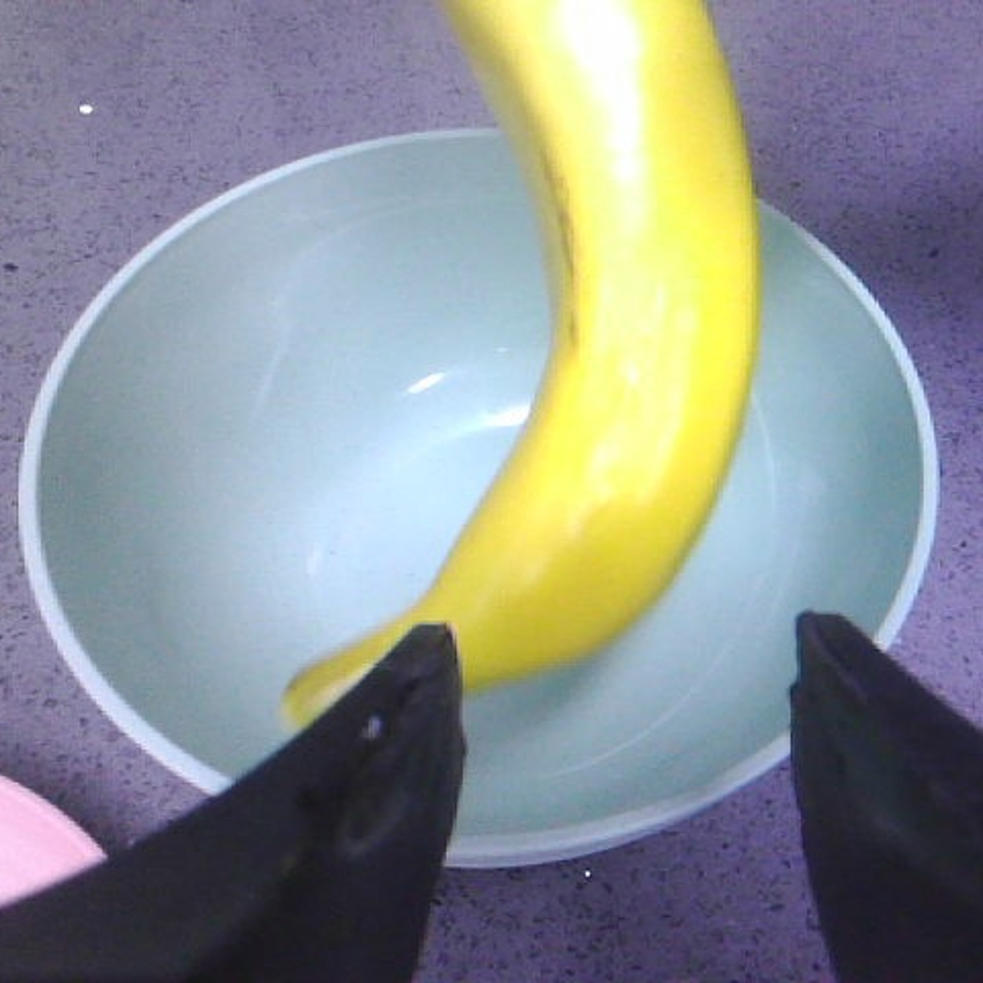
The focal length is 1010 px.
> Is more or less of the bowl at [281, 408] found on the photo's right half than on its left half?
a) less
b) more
a
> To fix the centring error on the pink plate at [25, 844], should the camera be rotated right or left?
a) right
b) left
b
